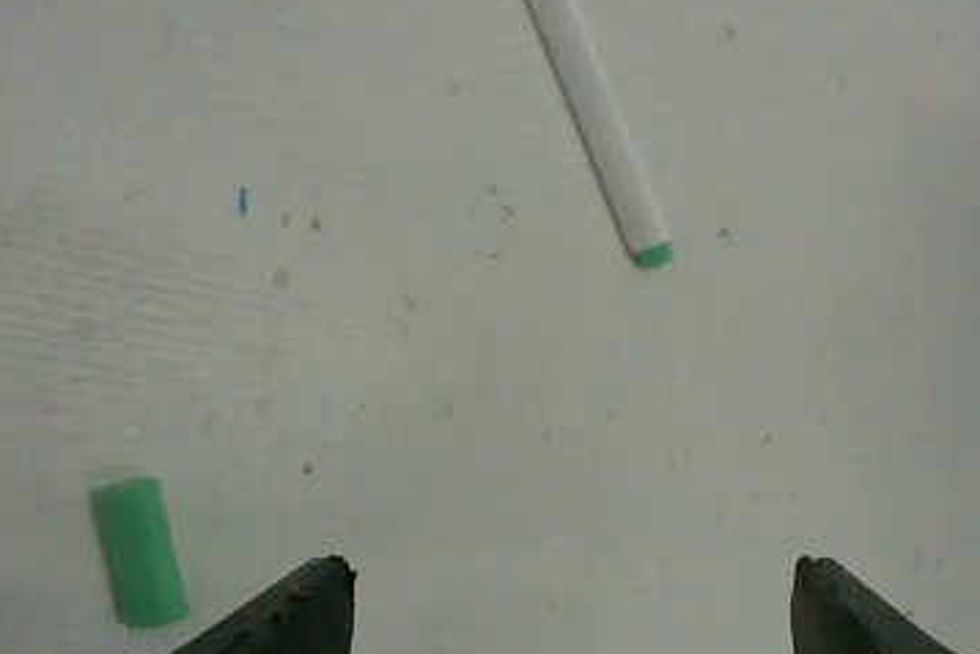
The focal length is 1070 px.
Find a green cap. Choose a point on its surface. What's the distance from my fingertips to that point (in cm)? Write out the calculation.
Where the fingertips would meet: at (586, 567), depth ~ 14.8 cm
Green cap: at (124, 506), depth ~ 22.2 cm
Forward = object depth - fingertip depth = 22.2 - 14.8 = 7.4 cm
Right of the fingertips ~ -10.0 cm
Down from the fingertips ~ 0.0 cm
Total distance = sqrt(forward**2 + right**2 + down**2) = sqrt(7.4**2 + (-10.0)**2 + 0.0**2) = 12.4 cm
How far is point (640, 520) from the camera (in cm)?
32.3
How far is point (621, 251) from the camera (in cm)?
32.0
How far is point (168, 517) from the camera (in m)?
0.231
